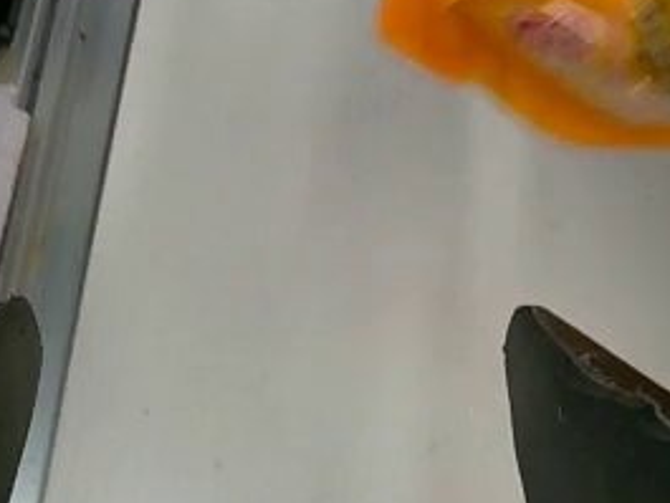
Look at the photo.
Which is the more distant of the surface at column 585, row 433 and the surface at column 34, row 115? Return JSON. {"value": "surface at column 34, row 115"}
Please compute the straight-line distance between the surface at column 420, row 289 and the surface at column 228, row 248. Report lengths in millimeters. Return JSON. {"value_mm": 86}
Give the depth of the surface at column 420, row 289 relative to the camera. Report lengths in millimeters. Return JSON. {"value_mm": 429}
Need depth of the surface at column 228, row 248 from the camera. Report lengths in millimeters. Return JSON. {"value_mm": 440}
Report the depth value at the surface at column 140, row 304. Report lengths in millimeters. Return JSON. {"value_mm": 432}
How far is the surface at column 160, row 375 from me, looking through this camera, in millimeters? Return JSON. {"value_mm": 419}
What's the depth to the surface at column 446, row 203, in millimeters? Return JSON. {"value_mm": 443}
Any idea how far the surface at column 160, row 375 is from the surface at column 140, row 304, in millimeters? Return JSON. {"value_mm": 34}
